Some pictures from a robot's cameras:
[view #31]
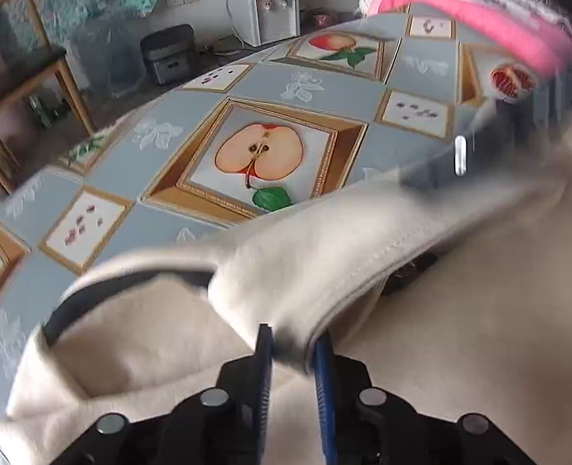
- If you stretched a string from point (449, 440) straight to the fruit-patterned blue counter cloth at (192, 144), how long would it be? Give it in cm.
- Looks like 26 centimetres.
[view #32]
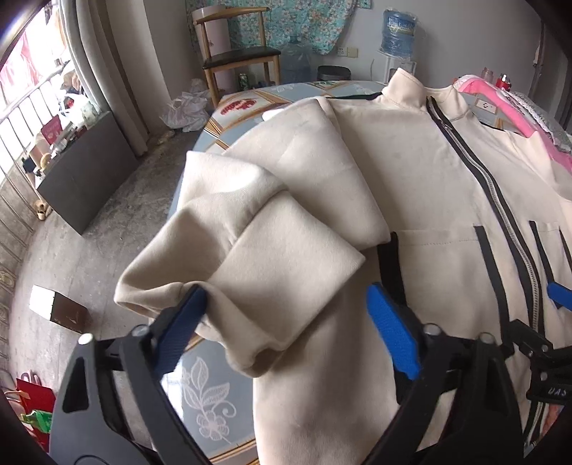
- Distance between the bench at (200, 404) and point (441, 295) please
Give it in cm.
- It comes to 18 centimetres.
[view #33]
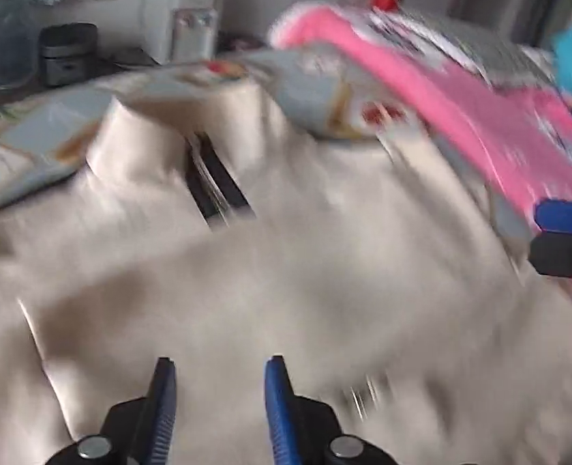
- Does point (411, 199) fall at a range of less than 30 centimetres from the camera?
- No
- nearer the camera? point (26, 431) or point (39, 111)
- Point (26, 431) is closest.
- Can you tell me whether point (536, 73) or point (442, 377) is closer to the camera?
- It's point (442, 377).
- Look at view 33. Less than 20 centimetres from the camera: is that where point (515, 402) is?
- No
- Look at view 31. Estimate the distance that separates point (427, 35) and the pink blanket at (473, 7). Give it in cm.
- I'd say 15 centimetres.
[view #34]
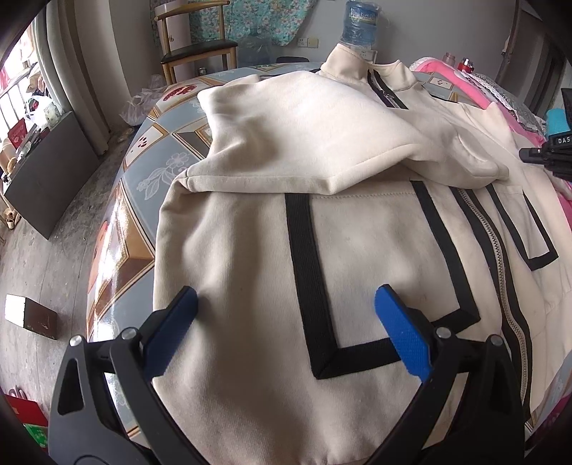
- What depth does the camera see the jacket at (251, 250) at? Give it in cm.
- Roughly 13 centimetres.
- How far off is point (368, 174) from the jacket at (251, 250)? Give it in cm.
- They're about 9 centimetres apart.
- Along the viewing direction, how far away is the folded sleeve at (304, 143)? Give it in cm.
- Maybe 17 centimetres.
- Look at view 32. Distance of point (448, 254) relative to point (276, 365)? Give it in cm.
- Around 15 centimetres.
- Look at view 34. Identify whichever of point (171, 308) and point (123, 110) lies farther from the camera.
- The more distant is point (123, 110).
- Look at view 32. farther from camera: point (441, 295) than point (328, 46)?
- No
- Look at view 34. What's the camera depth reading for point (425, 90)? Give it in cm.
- It's about 30 centimetres away.
